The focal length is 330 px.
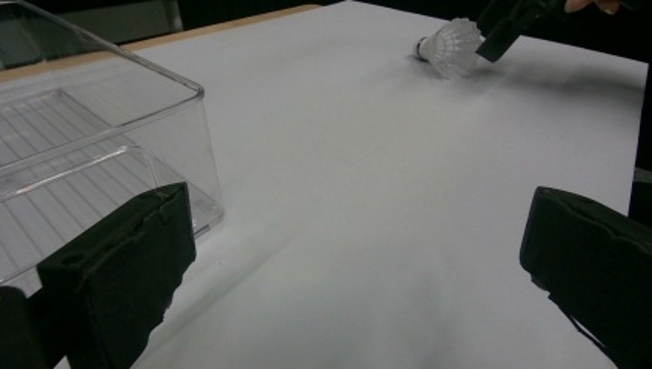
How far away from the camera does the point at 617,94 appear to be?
36.9 centimetres

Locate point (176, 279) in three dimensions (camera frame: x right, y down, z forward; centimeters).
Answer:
(-3.7, 2.3, 8.2)

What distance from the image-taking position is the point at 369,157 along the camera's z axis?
0.829ft

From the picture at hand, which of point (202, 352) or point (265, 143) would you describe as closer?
point (202, 352)

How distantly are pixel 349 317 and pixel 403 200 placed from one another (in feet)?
0.30

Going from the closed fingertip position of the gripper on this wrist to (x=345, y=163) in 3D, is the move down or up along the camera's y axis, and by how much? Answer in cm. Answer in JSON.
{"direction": "up", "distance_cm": 2.3}

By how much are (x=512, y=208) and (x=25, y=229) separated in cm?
29.0

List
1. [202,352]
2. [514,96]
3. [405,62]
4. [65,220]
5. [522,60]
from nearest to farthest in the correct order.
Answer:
[202,352], [65,220], [514,96], [405,62], [522,60]

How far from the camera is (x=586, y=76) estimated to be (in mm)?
408

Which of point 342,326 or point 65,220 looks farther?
point 65,220

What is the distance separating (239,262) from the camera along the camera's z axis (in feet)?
0.57

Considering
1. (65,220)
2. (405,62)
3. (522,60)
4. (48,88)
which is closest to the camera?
(65,220)

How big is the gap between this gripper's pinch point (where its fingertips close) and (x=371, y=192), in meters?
0.11

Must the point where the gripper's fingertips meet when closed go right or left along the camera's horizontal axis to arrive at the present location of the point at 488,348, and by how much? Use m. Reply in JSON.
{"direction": "right", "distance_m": 0.062}

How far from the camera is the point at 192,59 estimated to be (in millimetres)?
385

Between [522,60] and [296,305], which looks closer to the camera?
[296,305]

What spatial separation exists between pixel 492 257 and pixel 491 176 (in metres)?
0.08

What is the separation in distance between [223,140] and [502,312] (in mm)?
215

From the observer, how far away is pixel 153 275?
7.2 cm

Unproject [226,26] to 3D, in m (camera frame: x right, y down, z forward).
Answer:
(-0.146, -0.232, 0.487)

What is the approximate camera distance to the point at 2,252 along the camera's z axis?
17.0 cm

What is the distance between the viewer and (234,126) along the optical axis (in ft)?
0.90

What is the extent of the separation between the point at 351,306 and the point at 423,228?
0.229ft

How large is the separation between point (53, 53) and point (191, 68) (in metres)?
0.12

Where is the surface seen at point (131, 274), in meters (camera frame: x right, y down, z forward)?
(-0.038, 0.018, 0.065)

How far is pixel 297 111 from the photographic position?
301 mm

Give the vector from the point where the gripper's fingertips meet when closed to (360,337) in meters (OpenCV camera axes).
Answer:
(0.006, 0.060, 0.034)
